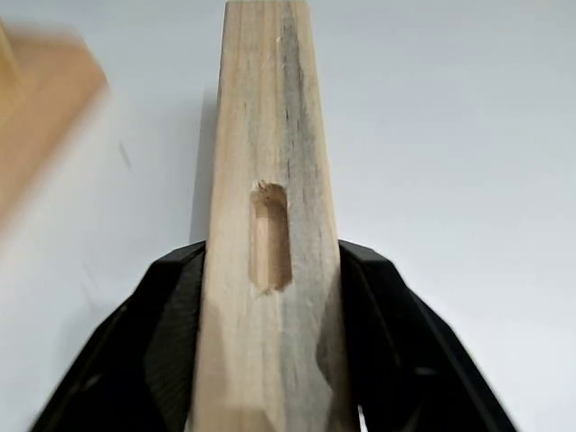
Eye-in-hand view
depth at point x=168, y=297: 6.1 cm
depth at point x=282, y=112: 10.8 cm
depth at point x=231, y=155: 9.7 cm
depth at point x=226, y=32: 12.4 cm
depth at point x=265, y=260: 8.5 cm
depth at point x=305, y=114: 10.8 cm
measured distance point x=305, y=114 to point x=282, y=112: 0.9 cm
